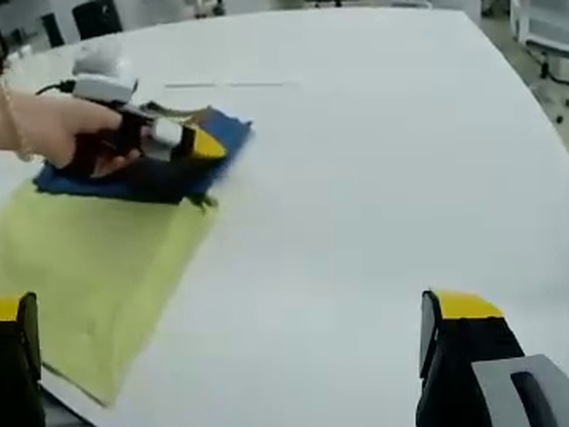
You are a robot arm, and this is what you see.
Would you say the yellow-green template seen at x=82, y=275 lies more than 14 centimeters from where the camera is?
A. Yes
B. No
A.

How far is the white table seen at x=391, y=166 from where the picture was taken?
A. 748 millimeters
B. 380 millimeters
B.

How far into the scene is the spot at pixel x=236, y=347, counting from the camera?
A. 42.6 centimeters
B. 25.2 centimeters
B.

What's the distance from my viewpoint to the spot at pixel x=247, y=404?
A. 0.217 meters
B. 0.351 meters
A.

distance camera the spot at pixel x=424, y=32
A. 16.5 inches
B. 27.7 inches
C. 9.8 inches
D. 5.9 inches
B.

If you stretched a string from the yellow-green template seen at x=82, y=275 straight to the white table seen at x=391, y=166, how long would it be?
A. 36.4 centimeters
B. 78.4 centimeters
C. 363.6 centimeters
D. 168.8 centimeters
A.

